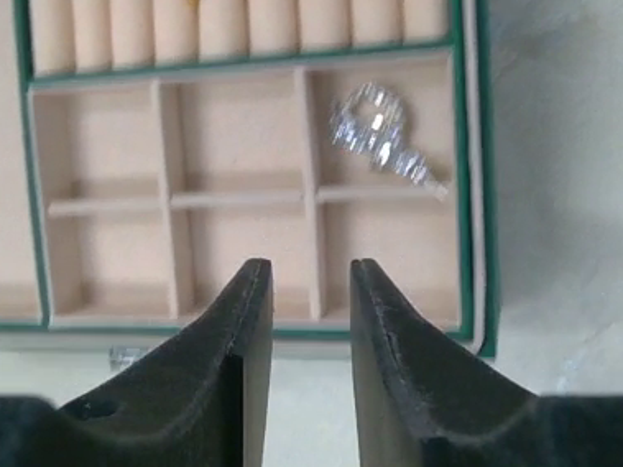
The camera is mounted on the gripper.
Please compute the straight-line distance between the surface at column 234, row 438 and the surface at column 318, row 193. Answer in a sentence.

The distance from the surface at column 234, row 438 to the surface at column 318, row 193 is 13.8 cm.

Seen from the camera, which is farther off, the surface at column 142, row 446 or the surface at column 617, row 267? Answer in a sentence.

Of the surface at column 142, row 446 and the surface at column 617, row 267, the camera is farther from the surface at column 617, row 267.

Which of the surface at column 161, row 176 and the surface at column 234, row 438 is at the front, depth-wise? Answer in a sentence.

Weighing the surface at column 161, row 176 against the surface at column 234, row 438 for camera distance, the nearer is the surface at column 234, row 438.

